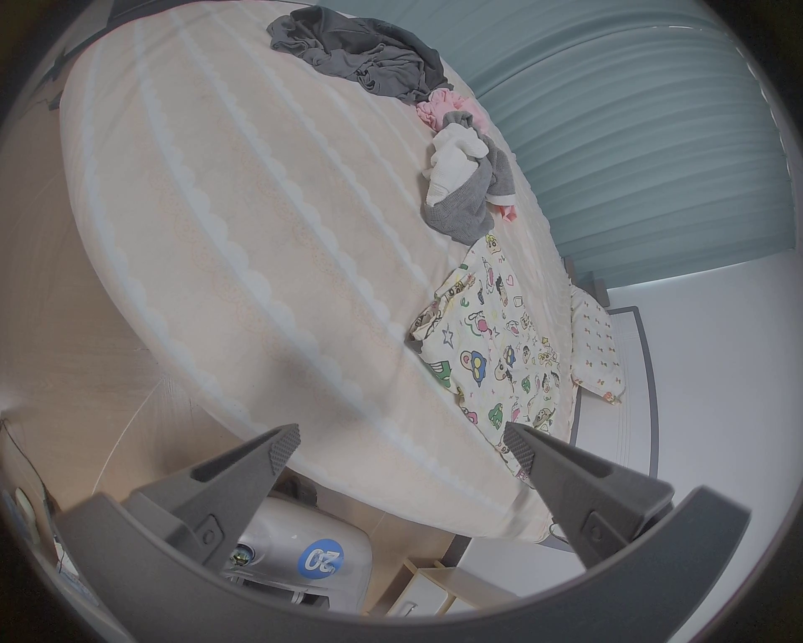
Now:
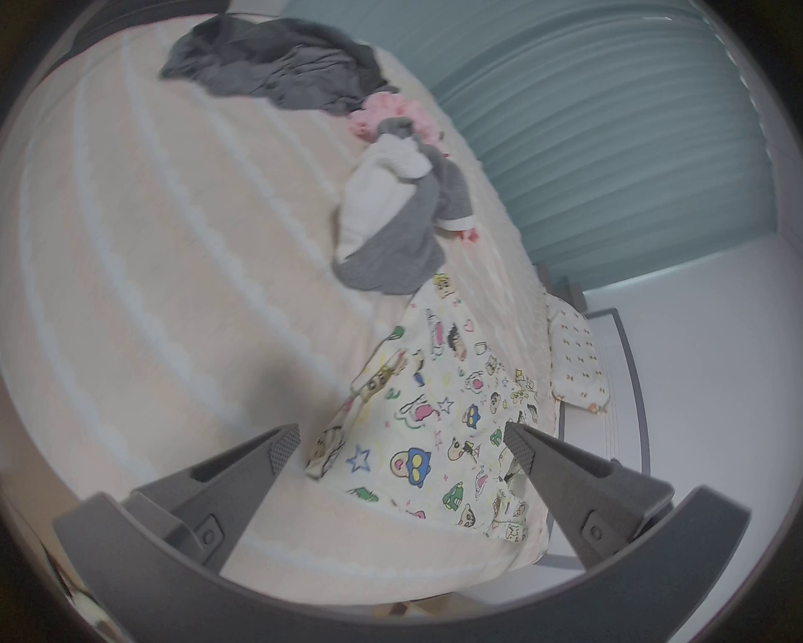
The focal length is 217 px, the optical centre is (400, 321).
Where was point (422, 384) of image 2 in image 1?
[482, 303]
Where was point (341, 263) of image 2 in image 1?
[431, 207]
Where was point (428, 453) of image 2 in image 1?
[485, 360]
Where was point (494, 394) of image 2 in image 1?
[526, 348]
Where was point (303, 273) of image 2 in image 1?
[405, 209]
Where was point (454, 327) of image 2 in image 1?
[500, 277]
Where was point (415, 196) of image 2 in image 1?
[478, 170]
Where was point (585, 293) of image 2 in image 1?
[608, 290]
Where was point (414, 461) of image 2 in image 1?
[475, 362]
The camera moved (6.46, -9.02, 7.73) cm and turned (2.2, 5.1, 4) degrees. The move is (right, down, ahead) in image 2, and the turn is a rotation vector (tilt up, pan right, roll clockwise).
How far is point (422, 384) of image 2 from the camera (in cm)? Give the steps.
In image 1: (482, 303)
Lens distortion: small
Corrected for the turn = (482, 303) rotated by (-2.2, -5.1, -4) degrees = (459, 307)
Parallax in y = 307 − 384 = -77 px
Pixels from centre = 307 − 321 = -14 px
Depth = (focal length × move down − pixels from centre × move ahead) / parallax = (217 × (-9.02) − (-14) × 7.73) / (-77) = (-1957.34 − (-108.22)) / (-77) = -1849.12 / (-77) = 24.0 cm
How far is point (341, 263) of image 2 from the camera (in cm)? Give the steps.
In image 1: (431, 207)
Lens distortion: too large to triangulate
Estimated depth ≈ 20.3 cm
